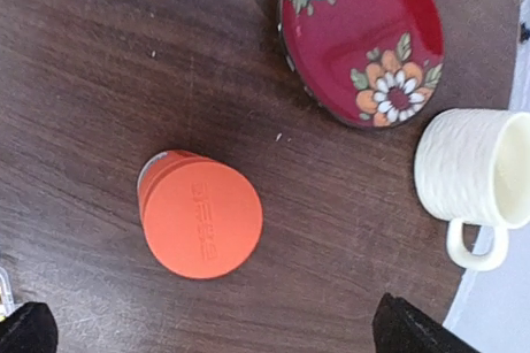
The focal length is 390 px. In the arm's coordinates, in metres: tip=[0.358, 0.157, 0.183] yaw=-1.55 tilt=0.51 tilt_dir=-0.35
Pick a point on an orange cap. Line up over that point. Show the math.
Orange cap: at (199, 208)
Spot straight below the gripper: (183, 259)
Error right in the image ≈ 0.007 m
Error up in the image ≈ 0.022 m
Image right, in the arm's axes = (cos(yaw), sin(yaw)) = (cos(-1.55), sin(-1.55)) = (0.021, -1.000)
Image up, in the arm's axes = (-sin(yaw), cos(yaw)) = (1.000, 0.021)
Move = error right * image right + error up * image up = 0.007 * (0.021, -1.000) + 0.022 * (1.000, 0.021) = (0.022, -0.007) m
Goal = tip + move = (0.358, 0.157) + (0.022, -0.007) = (0.380, 0.150) m
Distance to move = sqrt(0.022^2 + (-0.007)^2) = 0.023 m
Lined up before the move (within 0.02 m)? 0.023 >= 0.02, so no
